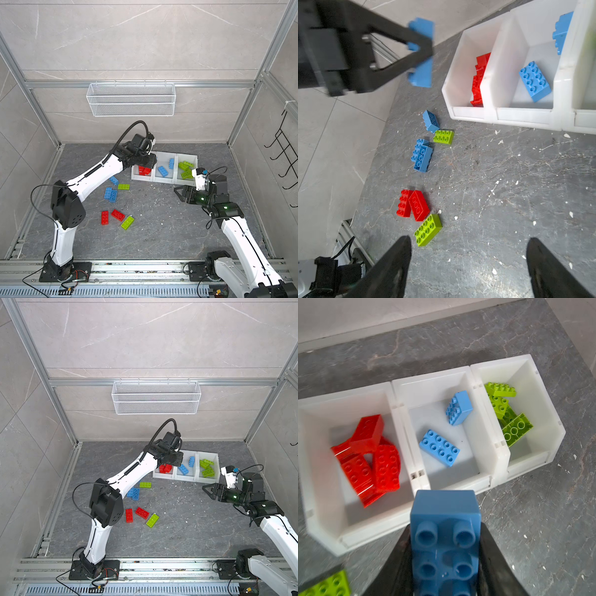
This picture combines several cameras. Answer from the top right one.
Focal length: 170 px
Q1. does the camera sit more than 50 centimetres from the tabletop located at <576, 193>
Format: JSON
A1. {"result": false}

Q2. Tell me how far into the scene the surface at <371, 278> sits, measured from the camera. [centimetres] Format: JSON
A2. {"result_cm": 6.8}

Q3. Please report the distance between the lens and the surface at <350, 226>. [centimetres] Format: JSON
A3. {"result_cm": 71.4}

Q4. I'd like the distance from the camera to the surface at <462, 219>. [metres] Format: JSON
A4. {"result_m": 0.327}

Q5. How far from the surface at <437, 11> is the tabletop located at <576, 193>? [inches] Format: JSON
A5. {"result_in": 24.7}

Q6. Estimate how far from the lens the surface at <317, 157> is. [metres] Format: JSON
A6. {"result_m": 0.719}

